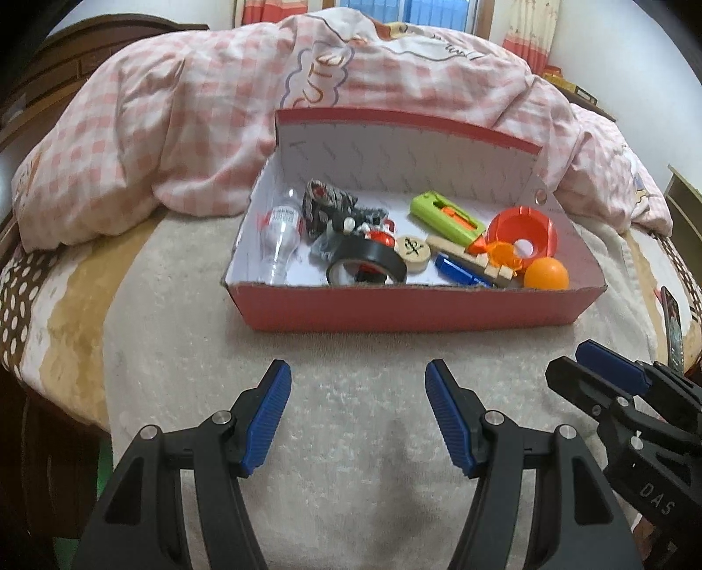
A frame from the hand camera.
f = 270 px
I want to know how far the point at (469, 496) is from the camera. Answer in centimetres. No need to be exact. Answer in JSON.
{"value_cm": 11}
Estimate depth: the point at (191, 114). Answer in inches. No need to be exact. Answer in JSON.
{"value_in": 7}
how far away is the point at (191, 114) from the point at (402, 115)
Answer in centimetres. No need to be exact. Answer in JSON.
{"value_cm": 21}
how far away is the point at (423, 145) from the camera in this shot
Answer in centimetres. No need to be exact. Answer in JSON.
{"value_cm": 23}
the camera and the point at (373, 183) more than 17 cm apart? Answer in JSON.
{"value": true}
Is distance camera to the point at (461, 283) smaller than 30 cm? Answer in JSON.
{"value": true}
